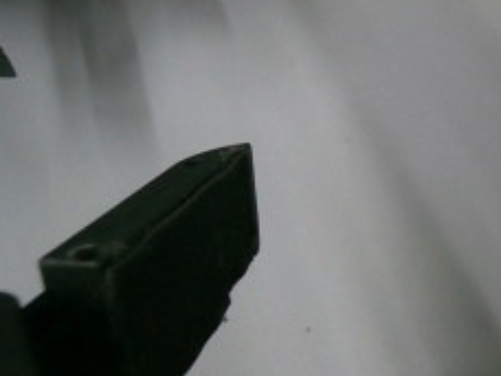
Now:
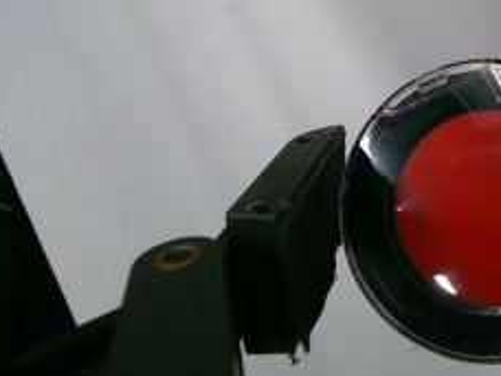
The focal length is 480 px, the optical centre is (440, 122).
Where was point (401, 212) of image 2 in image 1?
moved
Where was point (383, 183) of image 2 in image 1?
moved
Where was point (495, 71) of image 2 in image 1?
moved
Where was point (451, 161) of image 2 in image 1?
moved
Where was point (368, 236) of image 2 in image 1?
moved
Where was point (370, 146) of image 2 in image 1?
moved
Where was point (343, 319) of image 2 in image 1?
out of view
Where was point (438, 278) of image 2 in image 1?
out of view
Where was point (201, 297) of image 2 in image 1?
on the gripper
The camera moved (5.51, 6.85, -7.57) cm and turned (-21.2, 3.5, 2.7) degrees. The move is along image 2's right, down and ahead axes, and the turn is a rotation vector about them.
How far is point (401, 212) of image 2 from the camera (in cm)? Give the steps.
In image 1: it moved, so can't triangulate
Depth by eye ≈ 8.3 cm
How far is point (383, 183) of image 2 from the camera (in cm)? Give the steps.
In image 1: it moved, so can't triangulate
Depth by eye ≈ 8.4 cm
